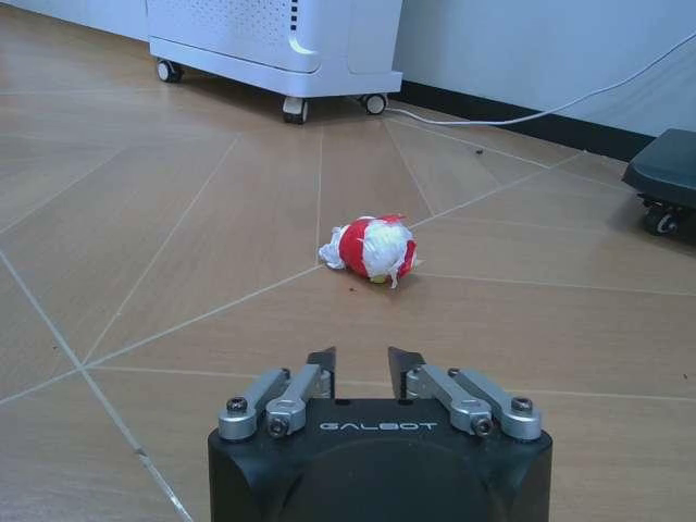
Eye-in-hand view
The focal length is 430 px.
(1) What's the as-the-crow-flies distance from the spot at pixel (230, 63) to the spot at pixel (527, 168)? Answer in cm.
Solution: Straight line: 63 cm.
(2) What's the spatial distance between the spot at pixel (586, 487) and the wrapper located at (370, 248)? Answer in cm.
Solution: Just about 21 cm.
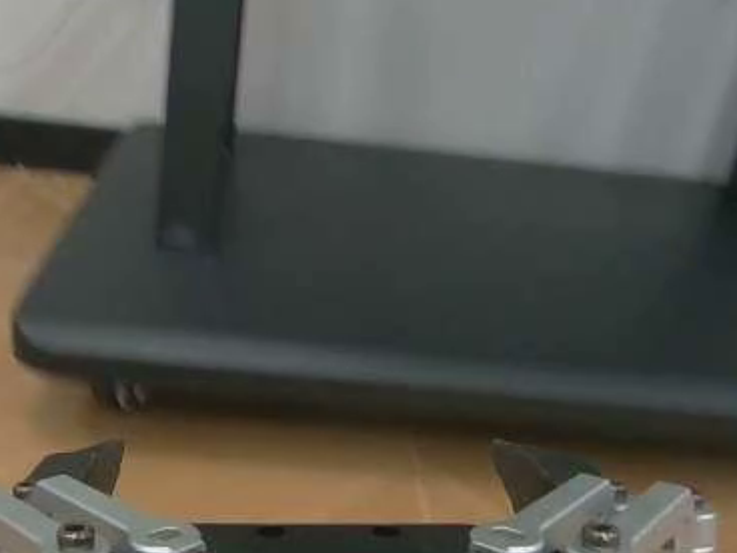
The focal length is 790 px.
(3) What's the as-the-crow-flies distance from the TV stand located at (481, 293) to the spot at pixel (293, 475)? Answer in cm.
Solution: Straight line: 17 cm.
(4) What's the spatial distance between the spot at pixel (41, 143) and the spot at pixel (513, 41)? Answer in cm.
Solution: Just about 52 cm.
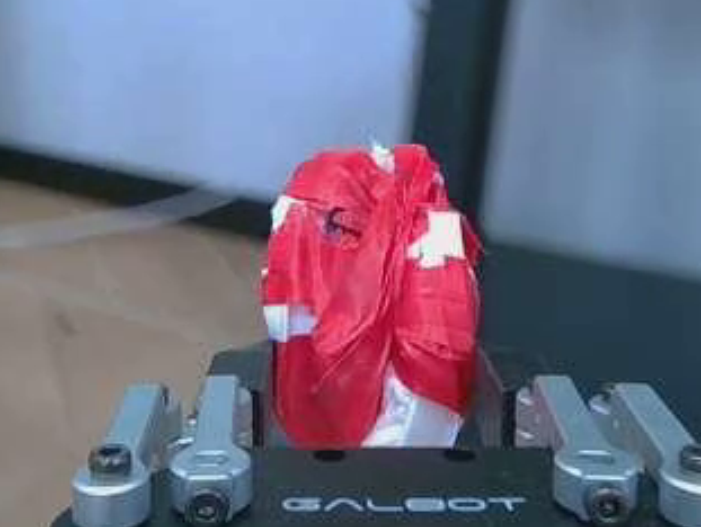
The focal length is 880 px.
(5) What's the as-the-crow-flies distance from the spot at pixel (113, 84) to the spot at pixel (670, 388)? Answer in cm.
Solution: Straight line: 76 cm.
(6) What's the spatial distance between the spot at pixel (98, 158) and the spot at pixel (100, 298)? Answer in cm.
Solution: Just about 29 cm.
